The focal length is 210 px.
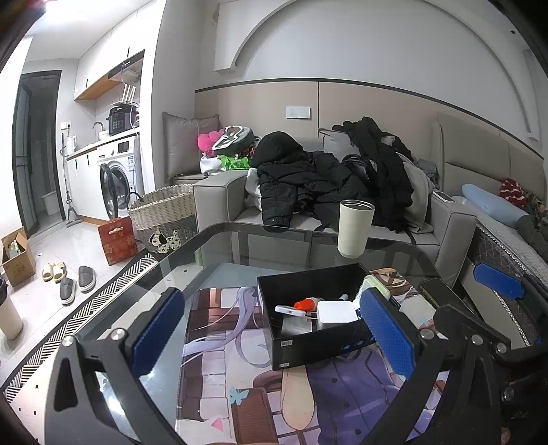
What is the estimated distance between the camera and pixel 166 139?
48.84 inches

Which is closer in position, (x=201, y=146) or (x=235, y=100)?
(x=201, y=146)

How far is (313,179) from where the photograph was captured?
40.33 inches

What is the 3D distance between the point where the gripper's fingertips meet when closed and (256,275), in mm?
328

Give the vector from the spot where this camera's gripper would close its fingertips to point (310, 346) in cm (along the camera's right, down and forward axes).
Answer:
(4.4, 10.2, 8.3)

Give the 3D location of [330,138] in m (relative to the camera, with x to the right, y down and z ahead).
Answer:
(0.336, -0.523, 1.118)

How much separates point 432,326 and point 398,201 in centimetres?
63.6

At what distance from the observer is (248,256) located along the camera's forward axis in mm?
531

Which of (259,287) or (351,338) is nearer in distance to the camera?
(351,338)

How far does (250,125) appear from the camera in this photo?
1.470 meters

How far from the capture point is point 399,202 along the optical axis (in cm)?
76.3

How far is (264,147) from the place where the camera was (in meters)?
1.159

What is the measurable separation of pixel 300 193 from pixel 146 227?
34.13 inches

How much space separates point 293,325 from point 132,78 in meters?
2.322

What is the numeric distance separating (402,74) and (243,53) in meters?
1.268

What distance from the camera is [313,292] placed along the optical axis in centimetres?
32.8

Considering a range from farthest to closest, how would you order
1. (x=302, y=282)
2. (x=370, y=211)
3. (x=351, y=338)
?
1. (x=370, y=211)
2. (x=302, y=282)
3. (x=351, y=338)

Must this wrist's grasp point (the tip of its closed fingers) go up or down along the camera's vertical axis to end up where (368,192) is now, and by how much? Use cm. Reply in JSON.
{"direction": "up", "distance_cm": 19.5}

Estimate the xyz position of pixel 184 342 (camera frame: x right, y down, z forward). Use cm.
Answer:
(-12.9, 16.8, 25.7)

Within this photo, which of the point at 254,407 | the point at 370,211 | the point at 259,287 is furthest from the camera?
the point at 370,211

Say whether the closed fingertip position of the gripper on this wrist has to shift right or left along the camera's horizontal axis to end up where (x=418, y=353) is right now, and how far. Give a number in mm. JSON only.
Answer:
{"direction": "right", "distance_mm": 54}

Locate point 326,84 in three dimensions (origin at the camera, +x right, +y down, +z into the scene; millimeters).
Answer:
(390, -1031, 1221)

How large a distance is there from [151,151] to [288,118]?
0.993 meters

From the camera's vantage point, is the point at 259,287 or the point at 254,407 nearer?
the point at 254,407

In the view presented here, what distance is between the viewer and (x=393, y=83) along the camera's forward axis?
1.079 metres

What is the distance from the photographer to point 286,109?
4.472 ft

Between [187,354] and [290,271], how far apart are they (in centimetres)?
28.2
